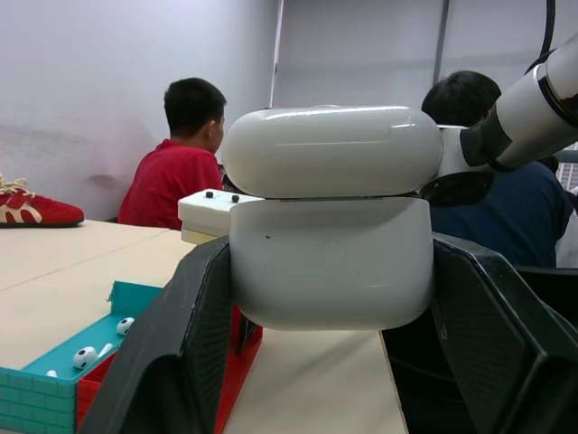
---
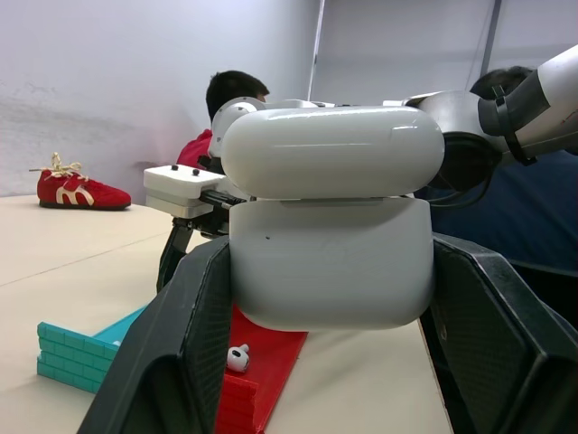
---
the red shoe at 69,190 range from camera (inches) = 28
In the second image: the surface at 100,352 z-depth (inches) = 8
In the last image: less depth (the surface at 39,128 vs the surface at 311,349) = surface at 311,349
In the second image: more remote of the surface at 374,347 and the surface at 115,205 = surface at 115,205
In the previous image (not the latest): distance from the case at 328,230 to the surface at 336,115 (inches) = 1
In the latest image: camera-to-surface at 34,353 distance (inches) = 9
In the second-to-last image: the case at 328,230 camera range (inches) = 3
